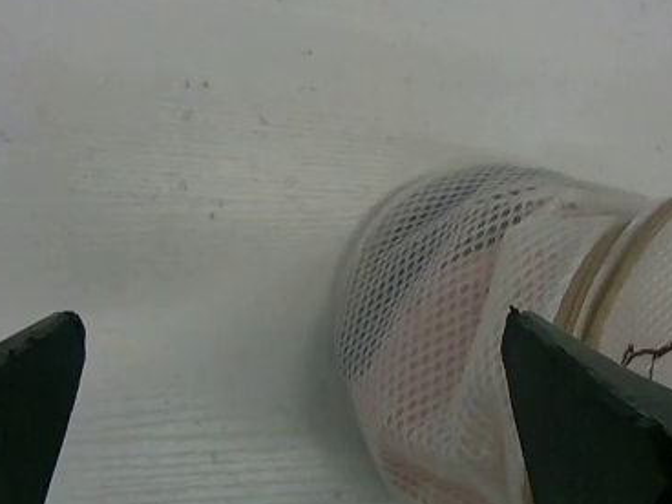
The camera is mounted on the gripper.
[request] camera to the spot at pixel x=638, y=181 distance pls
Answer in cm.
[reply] 40.1
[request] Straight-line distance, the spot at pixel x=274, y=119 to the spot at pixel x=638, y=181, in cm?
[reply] 21.6
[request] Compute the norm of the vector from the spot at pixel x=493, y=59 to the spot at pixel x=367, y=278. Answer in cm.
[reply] 14.1
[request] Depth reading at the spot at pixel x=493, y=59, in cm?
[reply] 36.8
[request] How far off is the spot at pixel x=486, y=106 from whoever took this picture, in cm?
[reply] 36.6
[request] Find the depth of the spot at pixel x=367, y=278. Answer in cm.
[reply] 32.1
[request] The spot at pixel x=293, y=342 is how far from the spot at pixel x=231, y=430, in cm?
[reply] 4.6
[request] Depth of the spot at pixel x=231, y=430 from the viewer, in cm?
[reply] 31.6
